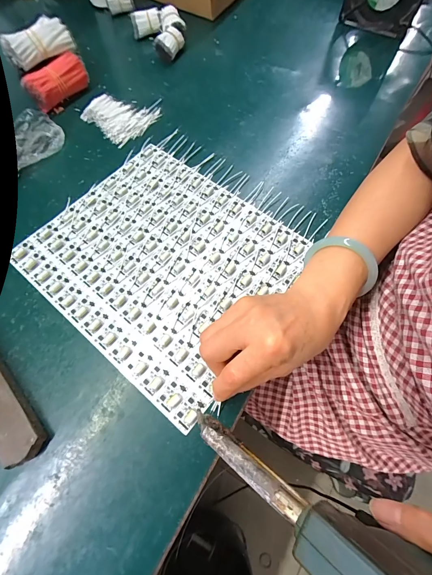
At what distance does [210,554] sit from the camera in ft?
2.415

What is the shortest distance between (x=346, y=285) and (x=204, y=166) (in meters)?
0.253

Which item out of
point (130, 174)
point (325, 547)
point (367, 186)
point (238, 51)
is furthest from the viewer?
point (238, 51)

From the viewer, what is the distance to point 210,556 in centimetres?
73.2

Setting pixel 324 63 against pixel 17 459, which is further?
pixel 324 63

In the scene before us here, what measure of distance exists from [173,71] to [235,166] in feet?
0.882

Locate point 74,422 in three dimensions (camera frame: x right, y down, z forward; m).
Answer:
(-0.132, 0.126, 0.259)

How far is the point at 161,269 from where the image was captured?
0.320 metres

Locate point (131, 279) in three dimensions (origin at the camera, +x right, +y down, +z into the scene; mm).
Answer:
(-95, -9, 316)

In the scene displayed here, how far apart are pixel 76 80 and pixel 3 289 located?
354mm

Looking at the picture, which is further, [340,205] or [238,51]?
[238,51]

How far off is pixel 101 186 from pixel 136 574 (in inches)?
15.92

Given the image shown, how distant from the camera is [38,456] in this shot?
0.248m

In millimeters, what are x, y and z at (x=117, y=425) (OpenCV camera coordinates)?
(-90, 127, 256)

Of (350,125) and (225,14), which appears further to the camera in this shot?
(225,14)

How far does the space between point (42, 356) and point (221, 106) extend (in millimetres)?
439

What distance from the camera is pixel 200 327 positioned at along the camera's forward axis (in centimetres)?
28.9

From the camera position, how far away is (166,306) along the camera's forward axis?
0.982 ft

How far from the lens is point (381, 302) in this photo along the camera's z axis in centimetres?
31.4

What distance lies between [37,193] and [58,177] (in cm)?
3.7

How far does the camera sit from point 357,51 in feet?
1.683

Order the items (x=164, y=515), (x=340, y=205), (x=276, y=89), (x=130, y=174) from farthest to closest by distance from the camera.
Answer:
(x=276, y=89) → (x=130, y=174) → (x=340, y=205) → (x=164, y=515)

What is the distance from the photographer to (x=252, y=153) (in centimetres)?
39.1
